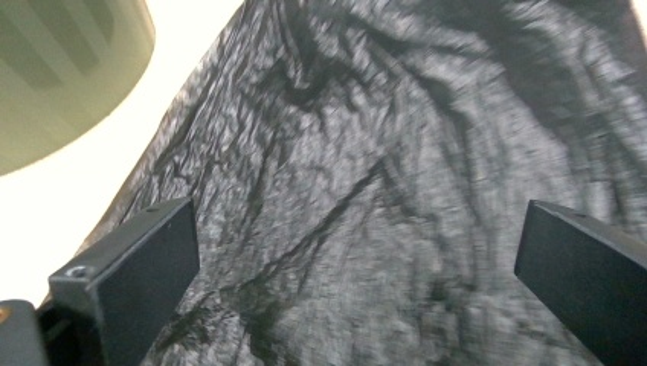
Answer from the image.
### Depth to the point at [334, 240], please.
Roughly 0.125 meters from the viewpoint.

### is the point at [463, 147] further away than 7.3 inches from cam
no

